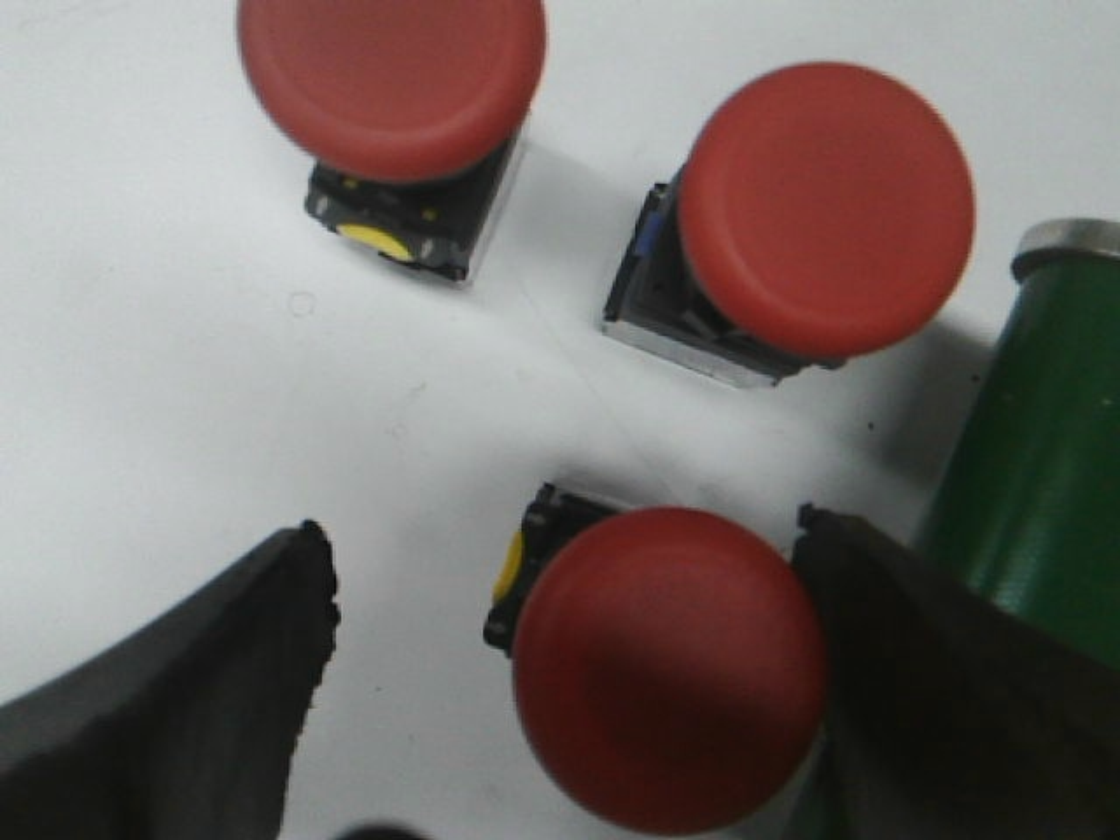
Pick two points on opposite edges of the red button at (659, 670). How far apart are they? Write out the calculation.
Real size ≈ 3.8 cm
Edge pixels: (515, 670), (825, 670)
Size in the image = 825 - 515 = 310 px
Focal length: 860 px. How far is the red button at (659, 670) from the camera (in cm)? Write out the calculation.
Distance from the camera = focal length * real size / size in the image = 860 * 3.8 / 310 = 10.5 cm
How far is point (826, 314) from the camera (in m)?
0.108
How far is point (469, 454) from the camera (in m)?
0.178
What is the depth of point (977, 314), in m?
0.189
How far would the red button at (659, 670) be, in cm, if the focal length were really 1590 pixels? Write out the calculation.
Distance from the camera = focal length * real size / size in the image = 1590 * 3.8 / 310 = 19.5 cm
